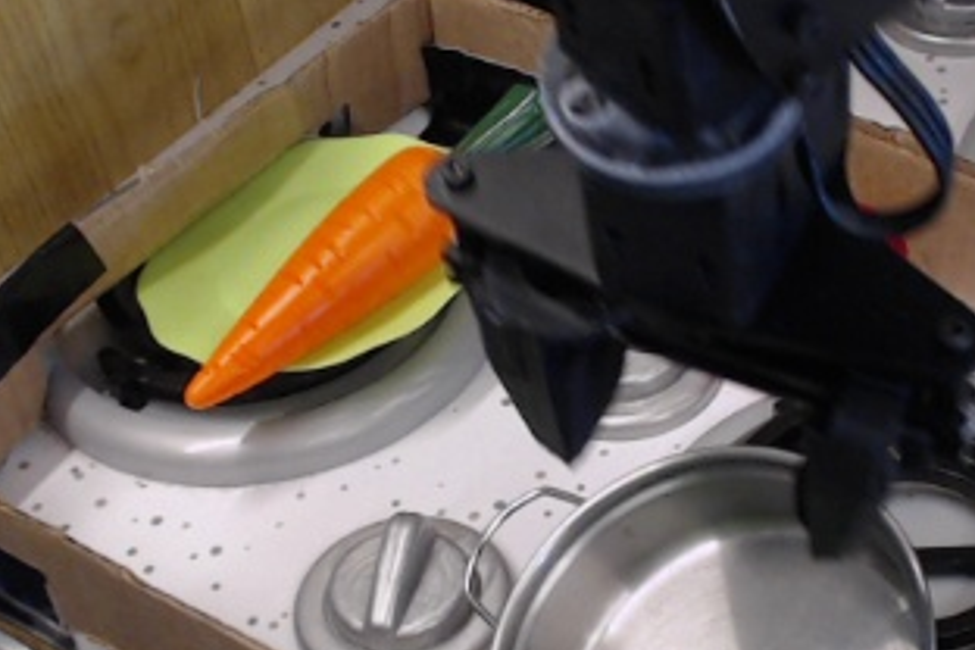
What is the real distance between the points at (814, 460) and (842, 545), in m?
0.03
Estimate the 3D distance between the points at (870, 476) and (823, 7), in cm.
9.3
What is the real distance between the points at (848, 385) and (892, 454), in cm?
1.5
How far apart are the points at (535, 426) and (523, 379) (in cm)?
1.9
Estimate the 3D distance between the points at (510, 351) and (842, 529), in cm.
6.8
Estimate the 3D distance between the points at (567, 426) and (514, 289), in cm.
4.1
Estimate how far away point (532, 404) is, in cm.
35.9
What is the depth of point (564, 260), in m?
0.32
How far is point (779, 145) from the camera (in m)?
0.27
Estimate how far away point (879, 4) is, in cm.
26.5
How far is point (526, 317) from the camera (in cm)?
33.5
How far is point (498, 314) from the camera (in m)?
0.33
